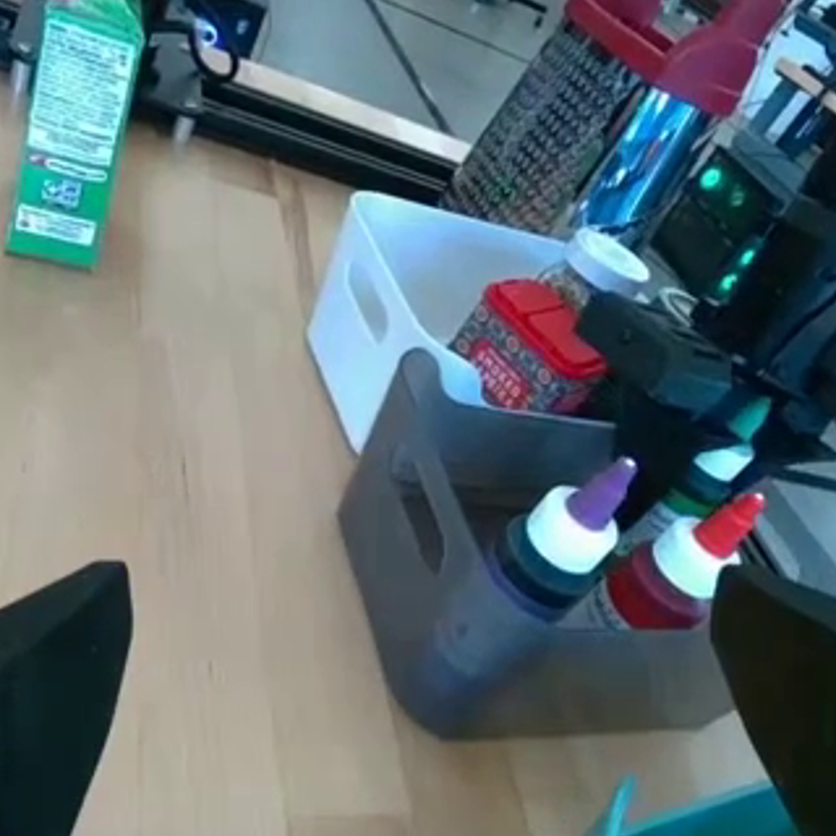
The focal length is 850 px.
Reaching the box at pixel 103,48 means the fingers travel 4.6 inches left, 3.6 inches up and 11.7 inches forward.
